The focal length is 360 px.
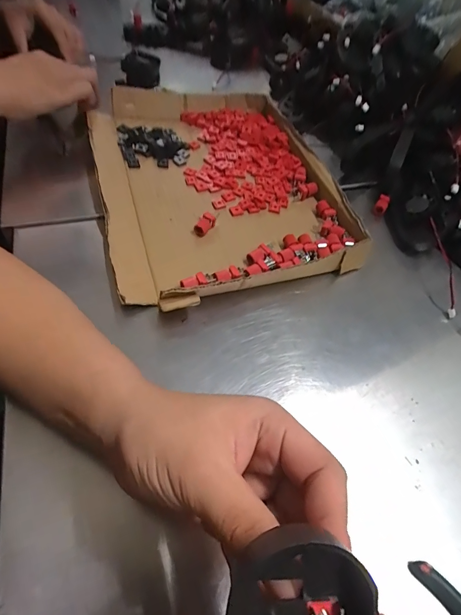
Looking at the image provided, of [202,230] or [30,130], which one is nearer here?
[202,230]

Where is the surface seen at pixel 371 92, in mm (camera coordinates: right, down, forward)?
(193, -293, 492)

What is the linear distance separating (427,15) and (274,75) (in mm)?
279

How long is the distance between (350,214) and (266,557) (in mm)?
351

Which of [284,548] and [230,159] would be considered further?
[230,159]

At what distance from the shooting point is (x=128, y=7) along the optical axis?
0.857 meters

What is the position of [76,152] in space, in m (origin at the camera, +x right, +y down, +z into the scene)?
(-0.192, -0.193, 0.449)

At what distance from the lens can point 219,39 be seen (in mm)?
701

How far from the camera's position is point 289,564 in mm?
122

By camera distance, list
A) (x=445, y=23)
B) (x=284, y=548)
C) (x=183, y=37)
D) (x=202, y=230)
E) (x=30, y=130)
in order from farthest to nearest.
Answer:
(x=183, y=37), (x=445, y=23), (x=30, y=130), (x=202, y=230), (x=284, y=548)

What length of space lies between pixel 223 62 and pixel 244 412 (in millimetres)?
729

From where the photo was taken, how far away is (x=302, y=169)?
0.454 metres

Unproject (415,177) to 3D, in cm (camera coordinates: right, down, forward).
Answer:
(22.3, -15.7, 43.4)

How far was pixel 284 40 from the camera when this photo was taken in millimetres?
693

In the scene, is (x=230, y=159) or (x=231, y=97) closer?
(x=230, y=159)

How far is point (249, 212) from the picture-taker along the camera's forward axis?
0.417 m

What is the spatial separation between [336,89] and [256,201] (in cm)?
24.5

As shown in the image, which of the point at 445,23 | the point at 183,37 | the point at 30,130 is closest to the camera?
the point at 30,130

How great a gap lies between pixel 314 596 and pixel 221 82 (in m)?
0.693

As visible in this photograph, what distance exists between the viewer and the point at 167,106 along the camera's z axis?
20.27 inches

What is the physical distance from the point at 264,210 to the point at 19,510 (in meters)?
0.360

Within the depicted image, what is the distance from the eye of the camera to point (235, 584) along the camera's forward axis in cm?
12.2

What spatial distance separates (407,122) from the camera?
478mm
